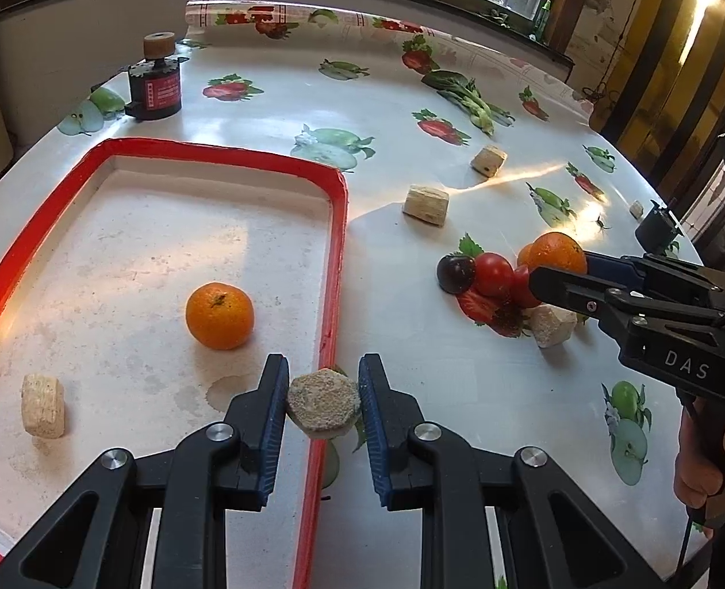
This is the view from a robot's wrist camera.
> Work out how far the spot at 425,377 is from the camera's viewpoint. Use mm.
about 204 millimeters
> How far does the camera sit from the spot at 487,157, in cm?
about 34.3 centimeters
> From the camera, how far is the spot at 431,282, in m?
about 0.249 meters
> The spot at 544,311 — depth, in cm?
about 23.2 centimeters
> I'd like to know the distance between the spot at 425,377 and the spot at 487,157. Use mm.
about 257 millimeters
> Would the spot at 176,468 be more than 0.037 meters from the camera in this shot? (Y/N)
Y
